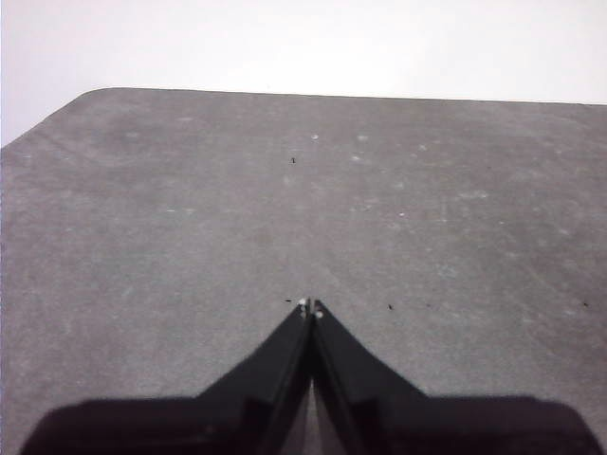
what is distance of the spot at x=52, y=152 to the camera 50.6 cm.
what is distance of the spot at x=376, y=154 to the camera 54.5 cm.
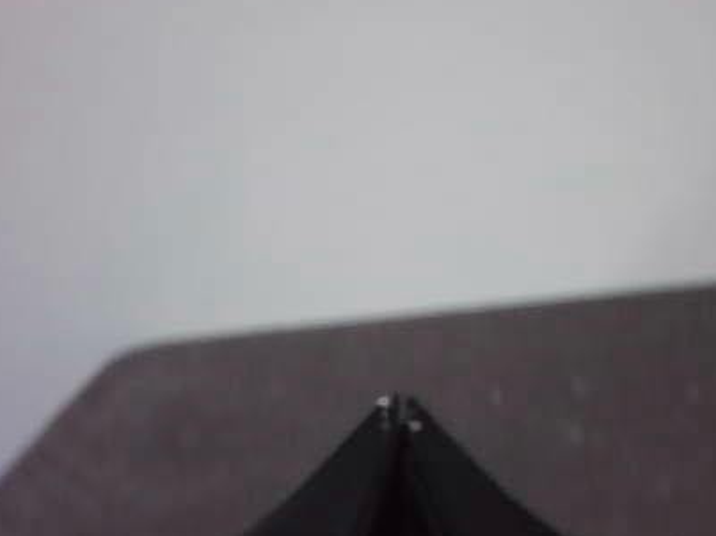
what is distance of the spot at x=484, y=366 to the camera 68.4 cm.
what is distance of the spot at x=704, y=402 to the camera 57.3 cm.
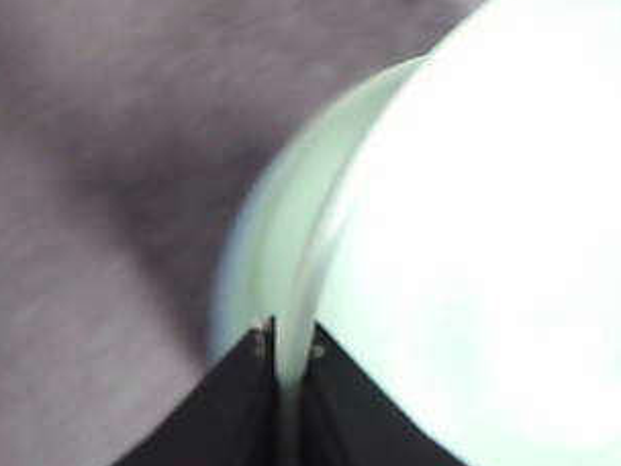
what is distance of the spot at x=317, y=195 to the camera 26.8 cm.
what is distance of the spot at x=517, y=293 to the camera 17.5 cm.
